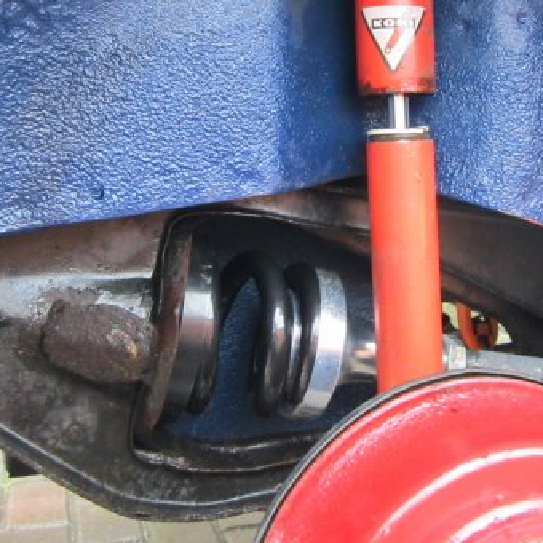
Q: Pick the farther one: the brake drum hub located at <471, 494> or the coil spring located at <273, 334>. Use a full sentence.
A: Seen from the camera, of the brake drum hub located at <471, 494> and the coil spring located at <273, 334> the further one is the coil spring.
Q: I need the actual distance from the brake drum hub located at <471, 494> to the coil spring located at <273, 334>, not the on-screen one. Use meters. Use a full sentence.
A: distance from the brake drum hub located at <471, 494> to the coil spring located at <273, 334> is roughly 0.202 m
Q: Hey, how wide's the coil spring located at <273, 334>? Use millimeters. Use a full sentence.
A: Side to side, the width of the coil spring located at <273, 334> is about 84 mm.
